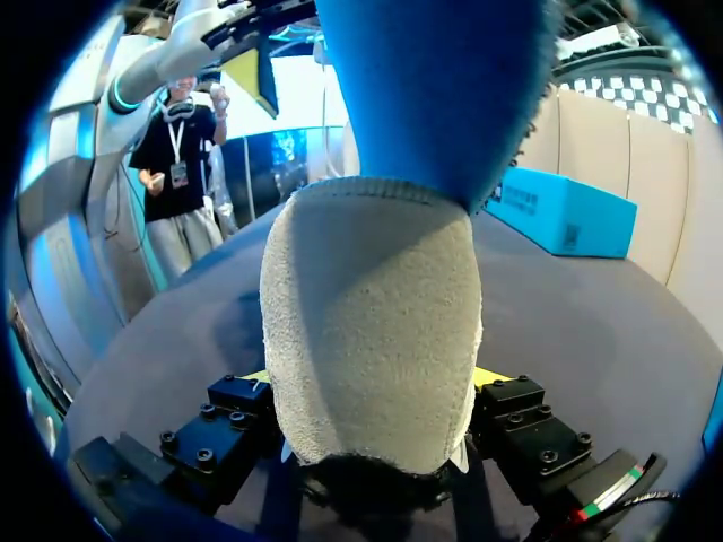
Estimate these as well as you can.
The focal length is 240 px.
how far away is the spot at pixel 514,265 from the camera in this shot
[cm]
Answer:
30.4 cm
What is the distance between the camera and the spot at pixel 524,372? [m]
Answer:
0.145 m
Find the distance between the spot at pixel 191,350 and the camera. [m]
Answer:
0.163 m
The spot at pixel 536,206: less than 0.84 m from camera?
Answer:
yes
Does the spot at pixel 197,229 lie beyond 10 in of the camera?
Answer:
yes
